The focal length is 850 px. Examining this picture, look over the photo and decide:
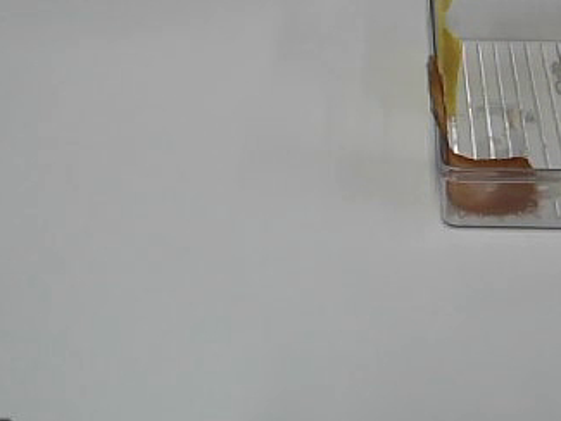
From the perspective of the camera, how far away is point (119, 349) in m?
0.428

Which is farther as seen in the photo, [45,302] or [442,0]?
[442,0]

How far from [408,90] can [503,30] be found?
0.089 meters

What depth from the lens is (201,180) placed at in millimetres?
508

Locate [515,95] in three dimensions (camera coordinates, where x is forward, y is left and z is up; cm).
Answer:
(54.9, -15.3, 7.5)

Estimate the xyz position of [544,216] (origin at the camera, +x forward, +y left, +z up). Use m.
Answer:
(0.467, -0.148, -0.003)

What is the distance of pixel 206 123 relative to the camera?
54.2 cm

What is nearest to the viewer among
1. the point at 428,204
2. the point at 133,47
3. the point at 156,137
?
the point at 428,204

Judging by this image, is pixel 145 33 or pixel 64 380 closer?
pixel 64 380

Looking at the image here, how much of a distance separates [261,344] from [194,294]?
0.160 ft

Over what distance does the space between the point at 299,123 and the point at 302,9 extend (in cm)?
12.3

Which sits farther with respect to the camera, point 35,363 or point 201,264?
point 201,264

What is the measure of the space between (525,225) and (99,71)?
0.295 meters

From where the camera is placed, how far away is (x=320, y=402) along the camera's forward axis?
0.401 m

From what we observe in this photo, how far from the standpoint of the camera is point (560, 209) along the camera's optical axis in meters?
0.464

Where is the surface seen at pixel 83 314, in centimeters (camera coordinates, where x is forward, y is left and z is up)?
(44.5, 9.9, -5.3)

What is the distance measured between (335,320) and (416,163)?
126 mm

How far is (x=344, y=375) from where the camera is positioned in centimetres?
41.1

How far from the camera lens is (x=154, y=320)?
44.0 centimetres

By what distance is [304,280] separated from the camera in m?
0.453

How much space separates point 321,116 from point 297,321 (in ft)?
0.526

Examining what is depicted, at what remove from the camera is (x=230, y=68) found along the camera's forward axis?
579 mm

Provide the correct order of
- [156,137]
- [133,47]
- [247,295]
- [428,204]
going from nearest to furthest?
[247,295], [428,204], [156,137], [133,47]
